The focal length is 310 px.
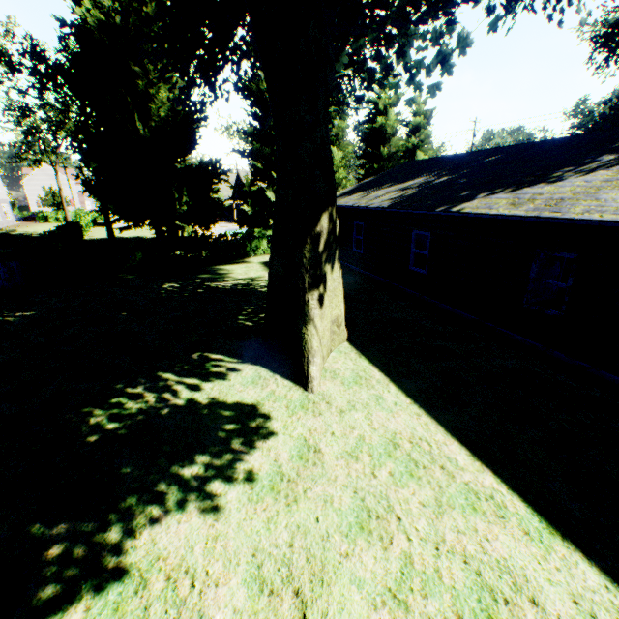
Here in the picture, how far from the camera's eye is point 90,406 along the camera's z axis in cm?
668

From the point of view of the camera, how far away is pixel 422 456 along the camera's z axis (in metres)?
5.19

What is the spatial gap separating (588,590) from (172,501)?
17.1ft

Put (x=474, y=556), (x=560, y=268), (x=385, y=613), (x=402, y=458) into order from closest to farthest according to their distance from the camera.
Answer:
(x=385, y=613), (x=474, y=556), (x=402, y=458), (x=560, y=268)

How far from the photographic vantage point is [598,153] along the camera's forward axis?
8.72 meters

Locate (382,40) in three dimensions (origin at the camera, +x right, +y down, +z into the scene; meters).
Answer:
(2.53, -9.34, 10.73)

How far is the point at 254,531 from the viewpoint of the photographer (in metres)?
4.11

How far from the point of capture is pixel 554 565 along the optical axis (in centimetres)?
365

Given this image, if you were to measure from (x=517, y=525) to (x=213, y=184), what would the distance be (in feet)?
91.0

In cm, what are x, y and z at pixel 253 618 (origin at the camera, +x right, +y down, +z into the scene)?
(-59, 326, 327)

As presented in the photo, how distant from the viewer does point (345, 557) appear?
3.79 metres

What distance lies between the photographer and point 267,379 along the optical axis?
294 inches

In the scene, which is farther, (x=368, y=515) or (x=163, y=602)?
(x=368, y=515)

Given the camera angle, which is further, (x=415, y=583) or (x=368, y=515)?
(x=368, y=515)

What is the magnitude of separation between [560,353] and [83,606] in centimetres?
1017

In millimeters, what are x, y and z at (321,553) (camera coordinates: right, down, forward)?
(150, 3030, 3840)

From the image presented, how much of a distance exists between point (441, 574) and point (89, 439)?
6072 millimetres

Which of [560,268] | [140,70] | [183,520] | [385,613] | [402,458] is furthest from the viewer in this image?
[140,70]

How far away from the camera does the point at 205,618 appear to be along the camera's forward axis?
3.28 m

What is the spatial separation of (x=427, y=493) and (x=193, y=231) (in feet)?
85.3

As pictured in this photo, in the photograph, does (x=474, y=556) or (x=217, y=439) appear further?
(x=217, y=439)

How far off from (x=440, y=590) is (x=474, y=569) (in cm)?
52

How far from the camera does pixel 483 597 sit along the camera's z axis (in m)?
3.39
